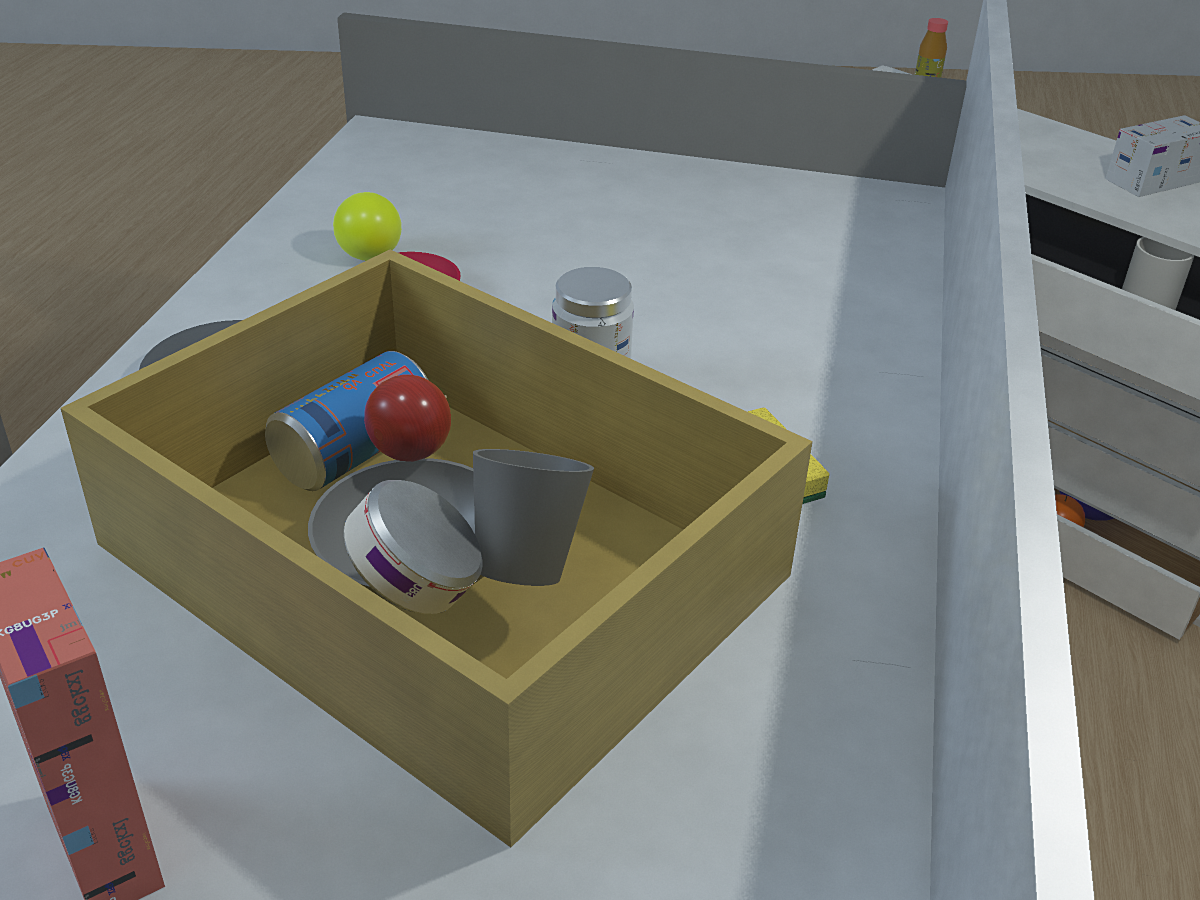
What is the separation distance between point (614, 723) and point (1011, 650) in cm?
26.8

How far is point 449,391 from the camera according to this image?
1.048 metres

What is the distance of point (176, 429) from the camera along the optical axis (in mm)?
911

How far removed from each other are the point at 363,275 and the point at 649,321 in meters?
0.298

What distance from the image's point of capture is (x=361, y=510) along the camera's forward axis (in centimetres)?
75.9

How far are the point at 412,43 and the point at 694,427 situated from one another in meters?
0.810

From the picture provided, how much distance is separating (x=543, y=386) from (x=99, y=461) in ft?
1.054

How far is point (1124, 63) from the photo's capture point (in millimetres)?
3782

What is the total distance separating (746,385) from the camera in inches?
43.44

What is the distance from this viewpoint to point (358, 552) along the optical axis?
0.750 meters

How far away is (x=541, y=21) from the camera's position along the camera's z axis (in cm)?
369.2

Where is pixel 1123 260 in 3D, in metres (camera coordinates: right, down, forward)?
(0.760, -0.275, 1.835)

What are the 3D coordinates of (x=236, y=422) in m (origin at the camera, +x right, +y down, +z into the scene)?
(-0.275, -0.021, 0.955)

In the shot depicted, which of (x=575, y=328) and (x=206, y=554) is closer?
(x=206, y=554)

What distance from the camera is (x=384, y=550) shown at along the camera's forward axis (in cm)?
74.0

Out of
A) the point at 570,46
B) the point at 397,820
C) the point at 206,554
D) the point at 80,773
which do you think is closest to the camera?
the point at 80,773
